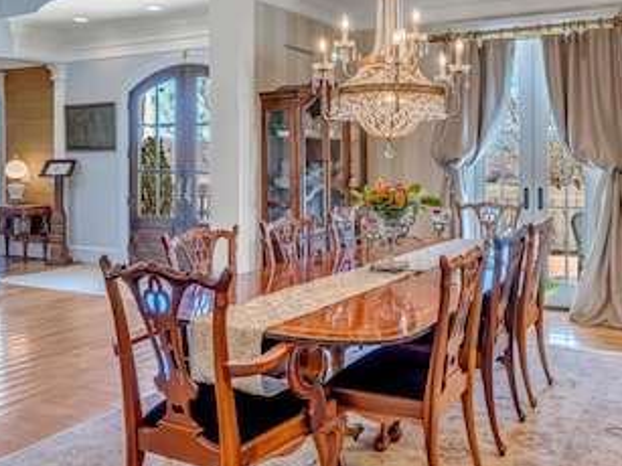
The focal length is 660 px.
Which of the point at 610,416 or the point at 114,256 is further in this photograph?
the point at 114,256

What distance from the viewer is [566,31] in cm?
501

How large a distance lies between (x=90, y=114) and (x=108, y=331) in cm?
409

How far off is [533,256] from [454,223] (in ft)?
5.12

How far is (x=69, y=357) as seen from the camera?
463cm

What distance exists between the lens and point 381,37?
3.11 metres

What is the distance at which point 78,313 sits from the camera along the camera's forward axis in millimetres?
5869

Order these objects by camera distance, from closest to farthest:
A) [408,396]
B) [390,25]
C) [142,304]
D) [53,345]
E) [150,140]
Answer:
1. [142,304]
2. [408,396]
3. [390,25]
4. [53,345]
5. [150,140]

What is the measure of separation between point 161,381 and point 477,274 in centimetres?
115

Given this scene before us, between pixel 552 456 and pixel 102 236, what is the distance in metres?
6.76

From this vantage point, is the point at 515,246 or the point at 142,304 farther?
the point at 515,246

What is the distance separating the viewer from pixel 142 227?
323 inches

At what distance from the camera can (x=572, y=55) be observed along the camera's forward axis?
493 cm

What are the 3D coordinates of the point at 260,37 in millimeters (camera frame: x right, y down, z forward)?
(-383, -1514, 5037)

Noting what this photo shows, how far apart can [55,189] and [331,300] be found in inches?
272

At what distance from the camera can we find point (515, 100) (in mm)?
5435

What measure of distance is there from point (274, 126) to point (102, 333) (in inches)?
77.4

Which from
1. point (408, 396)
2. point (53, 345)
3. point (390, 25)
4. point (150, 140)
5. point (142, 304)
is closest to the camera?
point (142, 304)

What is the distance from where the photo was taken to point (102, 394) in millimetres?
3918

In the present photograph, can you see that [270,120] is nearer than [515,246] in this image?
No

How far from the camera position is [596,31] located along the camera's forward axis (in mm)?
4812

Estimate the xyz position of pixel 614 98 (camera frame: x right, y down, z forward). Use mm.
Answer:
(2364, -1040, 4796)

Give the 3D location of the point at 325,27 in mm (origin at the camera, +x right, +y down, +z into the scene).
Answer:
(133, -1869, 5842)
